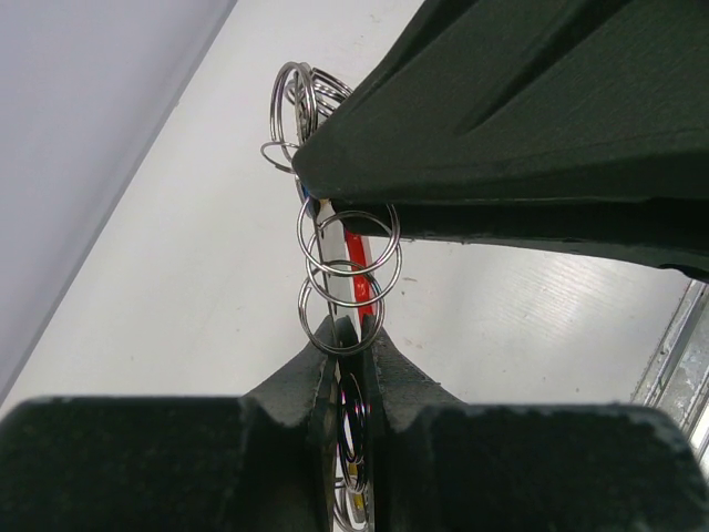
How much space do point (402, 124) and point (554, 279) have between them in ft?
1.283

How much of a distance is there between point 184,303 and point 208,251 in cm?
7.6

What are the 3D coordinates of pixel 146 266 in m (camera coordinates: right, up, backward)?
(-0.294, 0.006, -0.610)

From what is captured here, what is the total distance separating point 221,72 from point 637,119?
70.0 centimetres

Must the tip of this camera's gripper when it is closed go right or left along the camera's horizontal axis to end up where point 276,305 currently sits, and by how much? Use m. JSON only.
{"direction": "left", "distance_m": 0.095}

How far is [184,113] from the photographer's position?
660 mm

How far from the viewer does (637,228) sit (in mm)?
88

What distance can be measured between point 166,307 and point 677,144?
60.4cm

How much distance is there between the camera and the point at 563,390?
400mm

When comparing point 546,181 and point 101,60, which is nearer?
point 546,181

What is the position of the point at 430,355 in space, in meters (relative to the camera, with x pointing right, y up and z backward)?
(0.078, -0.087, -0.448)

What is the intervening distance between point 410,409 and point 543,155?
0.046 metres

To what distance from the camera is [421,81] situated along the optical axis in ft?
0.276

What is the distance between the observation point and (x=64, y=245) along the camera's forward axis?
0.654 metres

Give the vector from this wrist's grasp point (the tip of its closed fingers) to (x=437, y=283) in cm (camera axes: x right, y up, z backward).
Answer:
(8.8, 0.4, -31.6)

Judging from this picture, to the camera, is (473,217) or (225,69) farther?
(225,69)

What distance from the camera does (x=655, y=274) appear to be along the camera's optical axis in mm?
398

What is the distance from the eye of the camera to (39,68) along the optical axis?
0.536m

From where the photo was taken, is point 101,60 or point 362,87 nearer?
point 362,87

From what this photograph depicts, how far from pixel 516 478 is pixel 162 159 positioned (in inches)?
28.13

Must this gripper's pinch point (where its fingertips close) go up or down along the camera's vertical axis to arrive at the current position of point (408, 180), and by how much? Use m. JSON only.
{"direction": "up", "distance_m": 0.035}

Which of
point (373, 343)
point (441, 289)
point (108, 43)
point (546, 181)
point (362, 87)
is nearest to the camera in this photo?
point (546, 181)

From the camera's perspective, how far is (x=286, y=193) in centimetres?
55.9

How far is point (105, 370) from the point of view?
1.935 feet

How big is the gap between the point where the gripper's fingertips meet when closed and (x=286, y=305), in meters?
0.379

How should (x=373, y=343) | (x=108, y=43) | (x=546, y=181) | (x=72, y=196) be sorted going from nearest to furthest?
(x=546, y=181), (x=373, y=343), (x=108, y=43), (x=72, y=196)

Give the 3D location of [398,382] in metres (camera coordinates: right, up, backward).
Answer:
(0.009, -0.023, -0.087)
